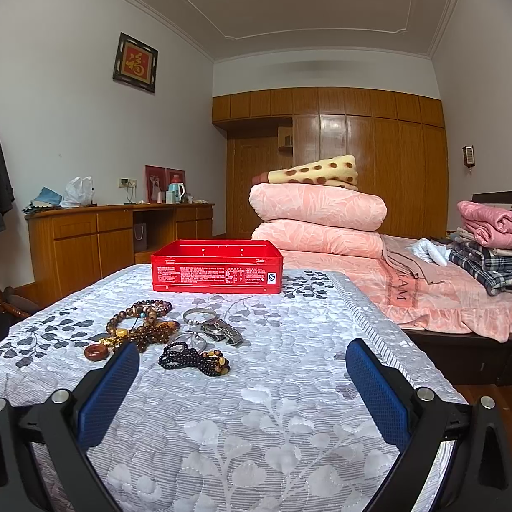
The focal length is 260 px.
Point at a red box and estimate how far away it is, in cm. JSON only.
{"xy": [229, 267], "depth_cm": 45.1}
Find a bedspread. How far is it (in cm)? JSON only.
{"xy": [276, 442], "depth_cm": 14.7}
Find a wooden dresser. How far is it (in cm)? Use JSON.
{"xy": [79, 246], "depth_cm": 149.8}
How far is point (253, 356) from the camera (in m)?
0.267
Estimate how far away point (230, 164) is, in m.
4.307
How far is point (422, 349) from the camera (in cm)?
76.4
